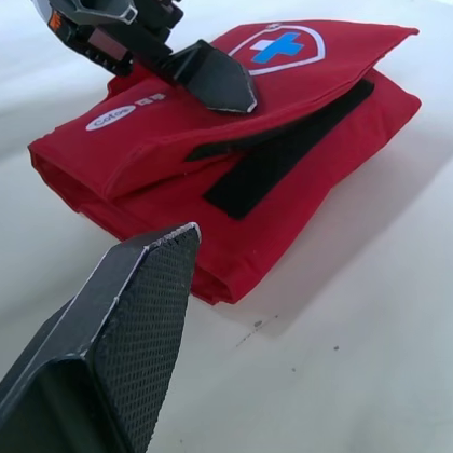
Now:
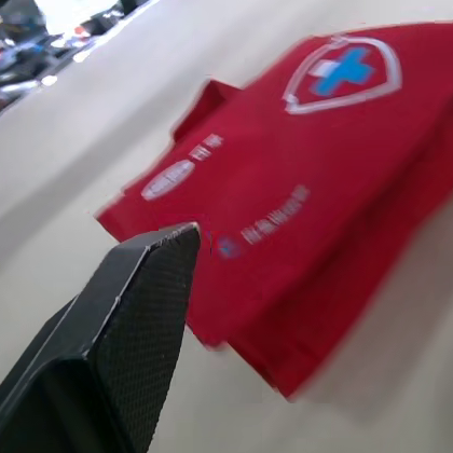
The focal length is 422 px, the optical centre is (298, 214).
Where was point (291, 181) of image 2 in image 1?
hidden
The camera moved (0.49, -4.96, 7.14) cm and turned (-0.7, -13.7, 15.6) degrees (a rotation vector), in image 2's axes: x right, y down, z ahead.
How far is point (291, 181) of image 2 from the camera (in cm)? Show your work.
Match in image 1: hidden, so can't triangulate
Estimated depth: about 17.8 cm
